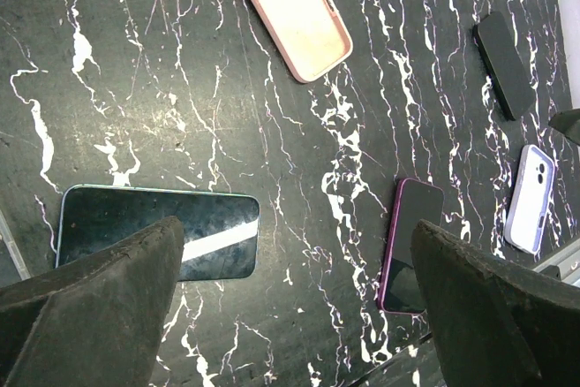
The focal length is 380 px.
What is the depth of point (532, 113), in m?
0.58
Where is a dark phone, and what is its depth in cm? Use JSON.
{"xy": [494, 40], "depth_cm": 52.2}
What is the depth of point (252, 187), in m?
0.33
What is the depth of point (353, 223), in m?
0.39
